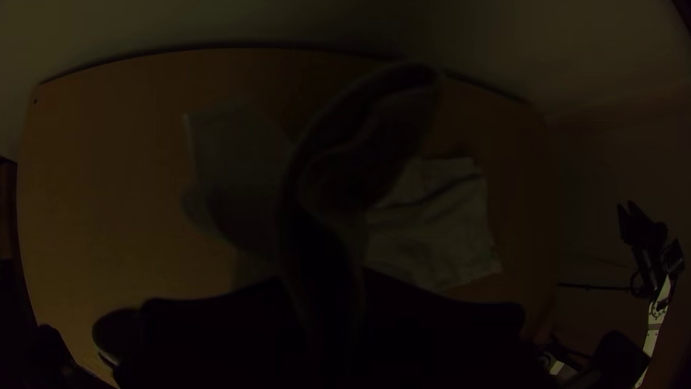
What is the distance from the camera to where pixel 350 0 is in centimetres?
26.0

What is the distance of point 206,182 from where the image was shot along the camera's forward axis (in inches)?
8.91

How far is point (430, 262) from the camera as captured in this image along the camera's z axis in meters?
0.375

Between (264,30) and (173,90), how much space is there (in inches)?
5.78

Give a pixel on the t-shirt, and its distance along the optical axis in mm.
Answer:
[433,235], 380 mm

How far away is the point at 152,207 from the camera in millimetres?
230

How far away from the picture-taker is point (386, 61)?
1.393 ft

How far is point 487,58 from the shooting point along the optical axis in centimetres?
40.9

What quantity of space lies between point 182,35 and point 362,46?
0.273 m

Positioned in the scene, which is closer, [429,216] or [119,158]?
[119,158]

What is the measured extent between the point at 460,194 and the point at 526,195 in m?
0.284

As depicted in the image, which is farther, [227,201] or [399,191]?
[399,191]

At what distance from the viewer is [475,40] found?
1.158 ft

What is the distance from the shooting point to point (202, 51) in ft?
0.865

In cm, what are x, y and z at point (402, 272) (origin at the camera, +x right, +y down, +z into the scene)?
(8.1, 10.9, 35.3)

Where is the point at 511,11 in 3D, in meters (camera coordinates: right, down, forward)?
(0.248, -0.268, 0.255)

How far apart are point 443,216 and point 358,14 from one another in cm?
31.9
